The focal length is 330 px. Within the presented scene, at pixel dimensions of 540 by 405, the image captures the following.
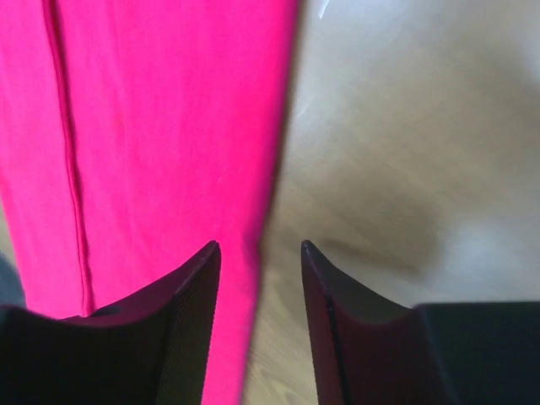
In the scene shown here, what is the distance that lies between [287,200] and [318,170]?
0.075 feet

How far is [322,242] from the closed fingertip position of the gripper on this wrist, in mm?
32

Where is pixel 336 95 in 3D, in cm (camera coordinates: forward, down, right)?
(13.2, -4.3, 2.5)

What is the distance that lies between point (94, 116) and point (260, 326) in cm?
16.2

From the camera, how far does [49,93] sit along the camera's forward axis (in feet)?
0.678

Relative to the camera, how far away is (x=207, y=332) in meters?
0.120

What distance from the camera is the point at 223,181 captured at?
0.551 ft

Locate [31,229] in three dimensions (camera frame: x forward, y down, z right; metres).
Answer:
(0.294, 0.023, -0.216)

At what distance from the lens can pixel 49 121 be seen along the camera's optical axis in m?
0.219

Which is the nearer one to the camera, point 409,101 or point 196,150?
point 409,101

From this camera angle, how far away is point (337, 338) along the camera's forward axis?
69mm

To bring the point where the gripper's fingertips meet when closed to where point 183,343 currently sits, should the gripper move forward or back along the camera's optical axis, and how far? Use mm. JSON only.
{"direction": "back", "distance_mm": 59}

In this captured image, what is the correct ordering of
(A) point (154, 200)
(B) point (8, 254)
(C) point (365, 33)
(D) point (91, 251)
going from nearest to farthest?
(C) point (365, 33) → (A) point (154, 200) → (D) point (91, 251) → (B) point (8, 254)

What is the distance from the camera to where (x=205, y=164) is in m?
0.169

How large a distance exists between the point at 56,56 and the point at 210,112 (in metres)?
0.113

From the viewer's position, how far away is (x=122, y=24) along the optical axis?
0.528 feet

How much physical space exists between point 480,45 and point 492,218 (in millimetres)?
61

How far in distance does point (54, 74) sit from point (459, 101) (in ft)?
0.716

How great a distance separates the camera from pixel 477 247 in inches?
5.02

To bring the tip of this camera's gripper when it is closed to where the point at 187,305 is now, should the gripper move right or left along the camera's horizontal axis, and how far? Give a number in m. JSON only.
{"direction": "left", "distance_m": 0.018}

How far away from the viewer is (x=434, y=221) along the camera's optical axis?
0.132 meters

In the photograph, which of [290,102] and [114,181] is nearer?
[290,102]

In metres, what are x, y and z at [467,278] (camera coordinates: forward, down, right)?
(0.134, 0.030, 0.079)

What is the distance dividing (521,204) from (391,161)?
0.154ft

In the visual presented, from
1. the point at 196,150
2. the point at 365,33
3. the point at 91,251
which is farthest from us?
the point at 91,251

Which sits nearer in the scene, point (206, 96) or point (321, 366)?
point (321, 366)

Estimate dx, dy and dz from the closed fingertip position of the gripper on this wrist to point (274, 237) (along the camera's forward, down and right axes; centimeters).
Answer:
(2.3, -0.2, 0.7)
